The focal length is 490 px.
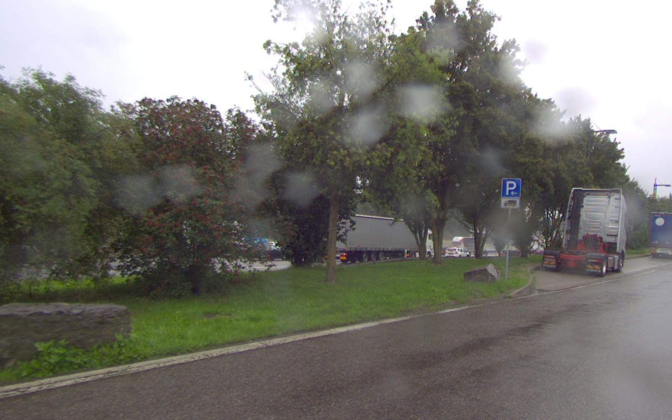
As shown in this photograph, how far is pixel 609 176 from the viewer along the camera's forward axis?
33987 mm

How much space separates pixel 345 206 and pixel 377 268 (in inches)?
98.8

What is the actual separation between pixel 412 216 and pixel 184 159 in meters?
15.5

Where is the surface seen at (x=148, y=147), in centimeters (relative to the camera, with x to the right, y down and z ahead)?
(-389, -123, 1061)

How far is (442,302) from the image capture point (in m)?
10.8

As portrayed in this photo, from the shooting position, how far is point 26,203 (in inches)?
304

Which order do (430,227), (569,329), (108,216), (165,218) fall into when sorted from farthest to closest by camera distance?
1. (430,227)
2. (165,218)
3. (108,216)
4. (569,329)

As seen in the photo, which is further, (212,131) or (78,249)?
(212,131)

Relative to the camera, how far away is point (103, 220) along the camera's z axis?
30.3 ft

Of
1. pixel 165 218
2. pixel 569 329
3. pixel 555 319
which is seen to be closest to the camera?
pixel 569 329

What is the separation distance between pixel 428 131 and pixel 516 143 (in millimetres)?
8967

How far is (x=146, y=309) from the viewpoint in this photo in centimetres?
881

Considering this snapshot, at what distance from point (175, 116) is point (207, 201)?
230cm

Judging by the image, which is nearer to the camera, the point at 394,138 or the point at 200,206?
the point at 200,206

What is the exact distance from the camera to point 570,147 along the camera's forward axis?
2765cm

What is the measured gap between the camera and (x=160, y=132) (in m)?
11.1

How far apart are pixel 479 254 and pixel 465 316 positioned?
17818mm

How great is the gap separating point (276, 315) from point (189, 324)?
1421 millimetres

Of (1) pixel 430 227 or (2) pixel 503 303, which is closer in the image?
(2) pixel 503 303

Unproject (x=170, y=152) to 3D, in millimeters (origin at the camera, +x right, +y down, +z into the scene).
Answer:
(-3381, -1116, 10431)

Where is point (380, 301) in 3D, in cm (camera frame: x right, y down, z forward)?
(92, 180, 994)

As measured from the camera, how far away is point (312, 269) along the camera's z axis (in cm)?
1498

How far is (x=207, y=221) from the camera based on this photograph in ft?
32.1
